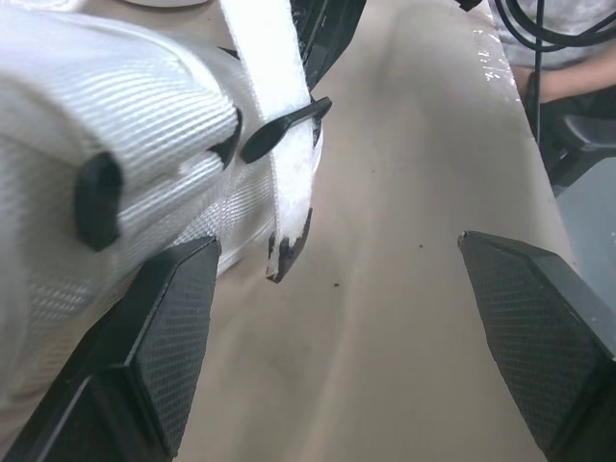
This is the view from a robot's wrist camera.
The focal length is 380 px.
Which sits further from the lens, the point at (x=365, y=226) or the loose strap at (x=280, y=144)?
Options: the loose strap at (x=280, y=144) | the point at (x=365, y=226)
the point at (x=365, y=226)
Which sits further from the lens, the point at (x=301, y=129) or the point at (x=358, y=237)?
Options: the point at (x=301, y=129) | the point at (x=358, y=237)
the point at (x=358, y=237)
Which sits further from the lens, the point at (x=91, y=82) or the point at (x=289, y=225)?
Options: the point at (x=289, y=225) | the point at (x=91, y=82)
the point at (x=289, y=225)
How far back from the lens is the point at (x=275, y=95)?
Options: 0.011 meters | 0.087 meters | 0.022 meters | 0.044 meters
0.087 meters
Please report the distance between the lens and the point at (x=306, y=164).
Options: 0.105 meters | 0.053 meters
0.105 meters
